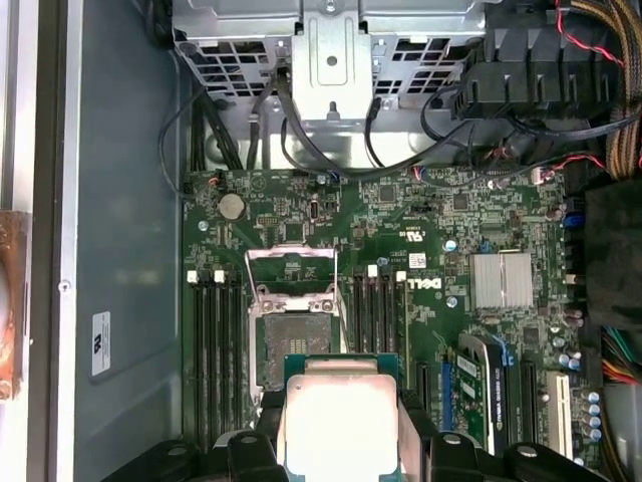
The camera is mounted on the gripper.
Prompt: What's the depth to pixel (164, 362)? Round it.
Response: 0.28 m.

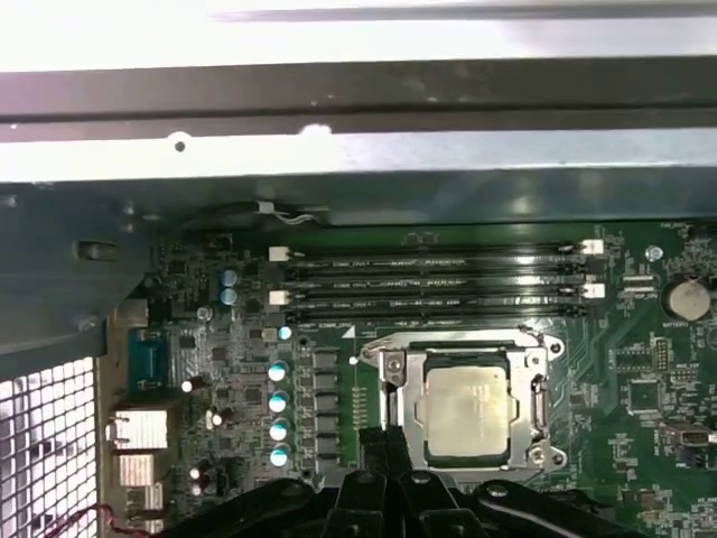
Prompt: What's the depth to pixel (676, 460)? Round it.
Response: 0.22 m.

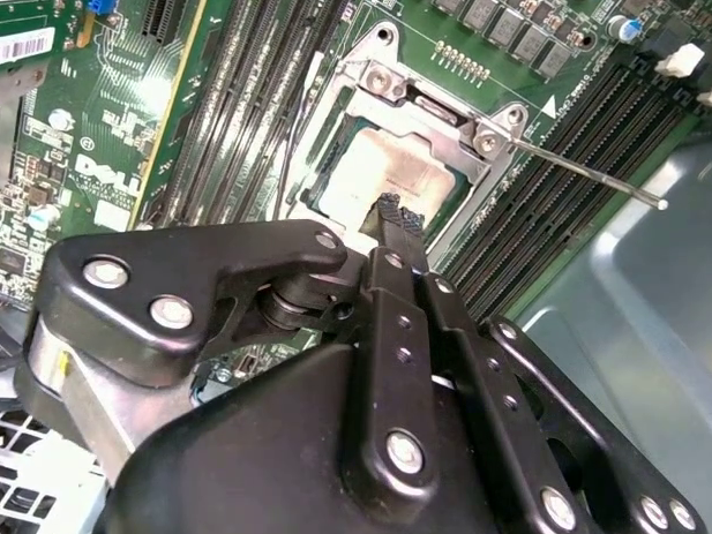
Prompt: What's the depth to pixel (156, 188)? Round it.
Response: 0.16 m.

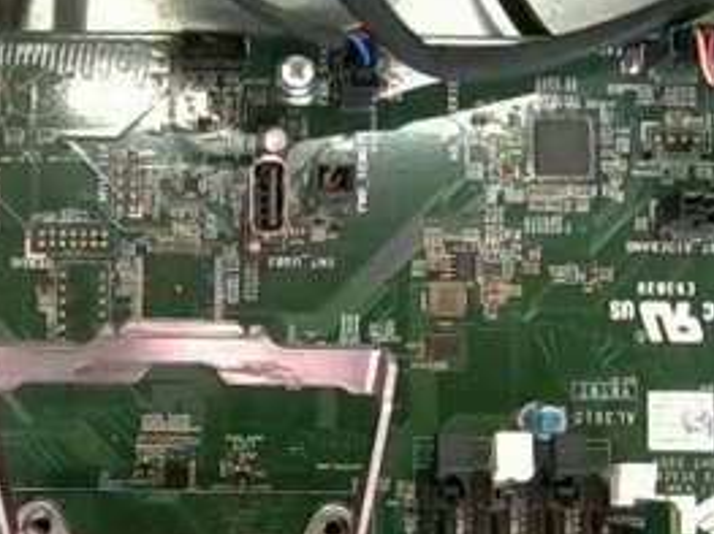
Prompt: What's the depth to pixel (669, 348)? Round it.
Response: 0.22 m.

